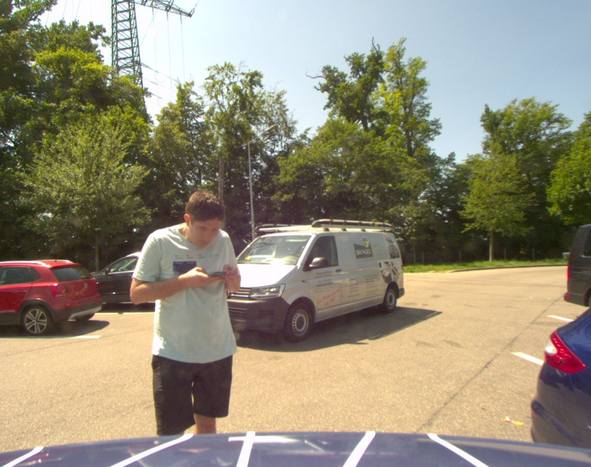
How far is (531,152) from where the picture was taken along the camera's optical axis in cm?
4365

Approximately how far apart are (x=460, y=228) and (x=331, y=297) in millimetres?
33401

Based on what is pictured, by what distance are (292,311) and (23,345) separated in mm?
5261

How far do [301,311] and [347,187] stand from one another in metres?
23.7

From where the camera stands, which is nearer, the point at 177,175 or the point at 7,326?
the point at 7,326

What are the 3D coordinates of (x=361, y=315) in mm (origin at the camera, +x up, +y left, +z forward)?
(-1712, -1315, 7491)

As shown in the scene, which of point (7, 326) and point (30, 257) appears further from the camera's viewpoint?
point (30, 257)

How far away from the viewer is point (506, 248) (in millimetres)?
39145

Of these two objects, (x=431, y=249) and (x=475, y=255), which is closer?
(x=475, y=255)

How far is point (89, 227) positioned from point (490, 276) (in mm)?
20058

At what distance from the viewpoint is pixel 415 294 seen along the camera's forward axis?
12.9 m

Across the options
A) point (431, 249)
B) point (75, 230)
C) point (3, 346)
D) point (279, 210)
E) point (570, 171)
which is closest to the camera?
point (3, 346)

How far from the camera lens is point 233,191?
29182 millimetres

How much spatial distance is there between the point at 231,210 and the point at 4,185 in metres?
15.0

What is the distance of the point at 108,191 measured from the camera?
15.7 metres

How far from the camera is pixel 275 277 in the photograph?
599 cm

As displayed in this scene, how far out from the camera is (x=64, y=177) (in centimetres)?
1587

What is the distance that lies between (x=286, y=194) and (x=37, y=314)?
21959 millimetres

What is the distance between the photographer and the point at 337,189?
26.9 meters

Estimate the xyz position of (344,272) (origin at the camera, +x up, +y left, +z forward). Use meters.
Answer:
(-0.77, -0.89, 6.94)

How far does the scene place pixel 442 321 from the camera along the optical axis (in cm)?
819

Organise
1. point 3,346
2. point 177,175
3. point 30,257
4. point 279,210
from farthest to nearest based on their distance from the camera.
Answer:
point 279,210
point 177,175
point 30,257
point 3,346

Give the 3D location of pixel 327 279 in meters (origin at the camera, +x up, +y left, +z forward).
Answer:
(-0.84, -0.54, 6.46)
